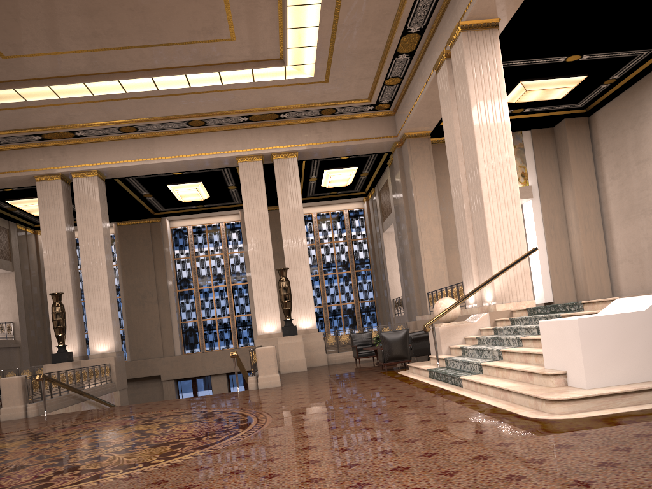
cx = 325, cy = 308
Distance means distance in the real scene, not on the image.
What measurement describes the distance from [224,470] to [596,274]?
15.0 metres

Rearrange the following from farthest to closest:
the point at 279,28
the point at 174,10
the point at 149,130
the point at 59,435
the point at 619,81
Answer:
the point at 149,130 > the point at 619,81 > the point at 279,28 > the point at 174,10 > the point at 59,435

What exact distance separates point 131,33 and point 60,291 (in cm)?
774

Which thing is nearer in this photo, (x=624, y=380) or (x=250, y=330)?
(x=624, y=380)

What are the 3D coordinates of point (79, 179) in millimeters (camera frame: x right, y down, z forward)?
(-7082, -3713, 16144)

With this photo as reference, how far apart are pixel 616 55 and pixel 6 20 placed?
12910 mm

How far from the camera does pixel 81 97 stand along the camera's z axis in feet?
44.8

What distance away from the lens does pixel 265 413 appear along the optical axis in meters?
7.36

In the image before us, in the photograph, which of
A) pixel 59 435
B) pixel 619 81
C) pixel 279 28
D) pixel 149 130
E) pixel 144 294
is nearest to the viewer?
pixel 59 435

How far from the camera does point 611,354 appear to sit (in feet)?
17.2

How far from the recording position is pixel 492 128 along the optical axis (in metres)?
10.3

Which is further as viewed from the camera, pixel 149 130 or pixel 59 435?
pixel 149 130

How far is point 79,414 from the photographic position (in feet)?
33.0

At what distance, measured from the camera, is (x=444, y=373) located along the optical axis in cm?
833

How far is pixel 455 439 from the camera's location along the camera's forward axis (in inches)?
175

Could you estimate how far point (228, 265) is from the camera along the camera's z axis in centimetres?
2361

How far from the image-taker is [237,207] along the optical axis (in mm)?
22928

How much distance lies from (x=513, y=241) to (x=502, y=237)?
213 millimetres

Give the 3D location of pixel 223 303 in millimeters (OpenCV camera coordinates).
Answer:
(-4290, -231, 23549)

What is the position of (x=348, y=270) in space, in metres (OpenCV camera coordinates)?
(0.97, -1.62, 23.97)

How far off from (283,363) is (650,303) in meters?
10.3

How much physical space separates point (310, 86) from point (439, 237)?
5.44m

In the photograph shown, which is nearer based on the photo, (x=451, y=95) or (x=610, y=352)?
(x=610, y=352)
